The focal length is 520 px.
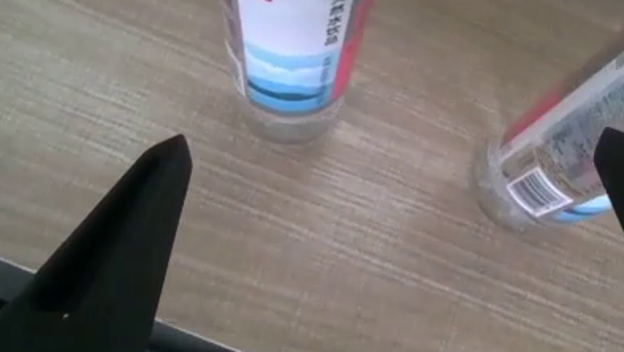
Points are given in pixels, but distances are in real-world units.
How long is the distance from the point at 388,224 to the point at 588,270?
0.118m

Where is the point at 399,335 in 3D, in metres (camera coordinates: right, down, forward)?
(0.046, 0.082, 0.264)

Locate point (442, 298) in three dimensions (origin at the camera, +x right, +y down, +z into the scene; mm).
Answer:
(71, 65, 271)

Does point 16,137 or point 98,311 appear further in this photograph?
point 16,137

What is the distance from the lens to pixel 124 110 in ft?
0.936

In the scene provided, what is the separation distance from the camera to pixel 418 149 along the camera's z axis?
0.964ft

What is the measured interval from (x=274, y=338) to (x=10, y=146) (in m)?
0.168

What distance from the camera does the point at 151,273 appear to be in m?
0.100

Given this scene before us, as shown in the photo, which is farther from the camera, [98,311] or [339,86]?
[339,86]

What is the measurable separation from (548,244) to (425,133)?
0.312ft

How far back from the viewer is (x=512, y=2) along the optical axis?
12.79 inches

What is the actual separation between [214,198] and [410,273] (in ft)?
0.367

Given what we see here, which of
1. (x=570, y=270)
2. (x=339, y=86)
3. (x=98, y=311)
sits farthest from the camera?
(x=570, y=270)

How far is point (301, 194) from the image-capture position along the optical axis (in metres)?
0.281

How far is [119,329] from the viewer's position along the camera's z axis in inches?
3.32

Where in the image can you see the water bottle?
[298, 19]

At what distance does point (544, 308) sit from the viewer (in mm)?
273

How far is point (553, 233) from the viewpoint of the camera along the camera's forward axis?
287 millimetres
